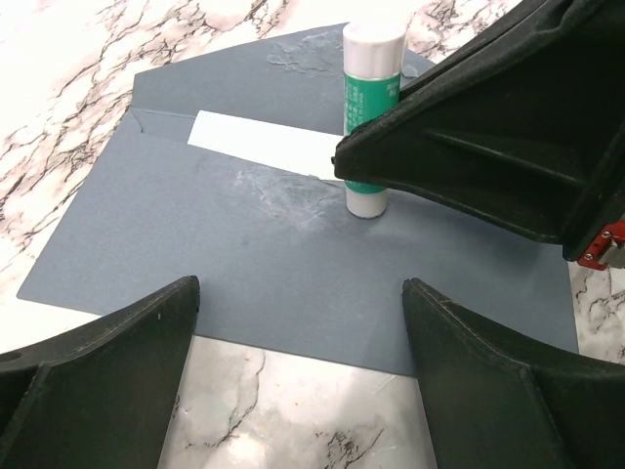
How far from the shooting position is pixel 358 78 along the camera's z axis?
0.402 ft

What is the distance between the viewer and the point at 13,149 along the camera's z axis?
192 millimetres

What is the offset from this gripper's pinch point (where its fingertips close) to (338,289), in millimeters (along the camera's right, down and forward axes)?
(16, 1, 5)

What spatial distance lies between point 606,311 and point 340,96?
15.8 centimetres

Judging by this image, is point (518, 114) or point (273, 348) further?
point (273, 348)

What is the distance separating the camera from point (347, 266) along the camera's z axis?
0.16 metres

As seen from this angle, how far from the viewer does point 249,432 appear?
13.0 cm

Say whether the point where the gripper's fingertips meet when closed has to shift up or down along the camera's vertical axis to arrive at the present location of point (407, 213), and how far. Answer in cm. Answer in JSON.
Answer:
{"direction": "up", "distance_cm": 3.0}

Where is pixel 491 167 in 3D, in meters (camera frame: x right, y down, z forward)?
(0.056, -0.023, 0.121)

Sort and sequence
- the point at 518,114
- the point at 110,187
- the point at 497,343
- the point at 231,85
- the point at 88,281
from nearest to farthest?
the point at 497,343, the point at 518,114, the point at 88,281, the point at 110,187, the point at 231,85

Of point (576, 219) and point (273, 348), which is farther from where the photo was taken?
point (273, 348)

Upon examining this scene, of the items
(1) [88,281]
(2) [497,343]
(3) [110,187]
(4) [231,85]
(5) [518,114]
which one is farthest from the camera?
(4) [231,85]

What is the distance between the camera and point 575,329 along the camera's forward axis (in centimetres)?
14.6

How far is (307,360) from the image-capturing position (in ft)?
0.46

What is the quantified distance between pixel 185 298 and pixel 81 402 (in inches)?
2.41

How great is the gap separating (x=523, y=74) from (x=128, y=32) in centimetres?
23.8

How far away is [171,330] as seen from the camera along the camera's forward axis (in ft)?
0.40

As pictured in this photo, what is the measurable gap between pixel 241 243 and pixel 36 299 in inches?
3.33

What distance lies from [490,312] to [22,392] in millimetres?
146

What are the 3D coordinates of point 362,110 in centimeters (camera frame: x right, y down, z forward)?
(1.6, -4.4, 13.0)

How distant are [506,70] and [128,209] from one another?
15.7 centimetres

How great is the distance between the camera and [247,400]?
0.442ft

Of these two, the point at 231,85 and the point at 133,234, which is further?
the point at 231,85

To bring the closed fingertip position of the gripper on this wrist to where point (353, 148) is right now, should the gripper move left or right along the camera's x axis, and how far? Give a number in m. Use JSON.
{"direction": "right", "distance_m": 0.020}

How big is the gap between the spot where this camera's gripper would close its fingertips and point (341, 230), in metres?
0.03

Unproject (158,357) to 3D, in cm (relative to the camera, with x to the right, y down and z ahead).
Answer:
(-4.6, 3.5, 11.3)

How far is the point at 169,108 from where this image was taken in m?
0.20
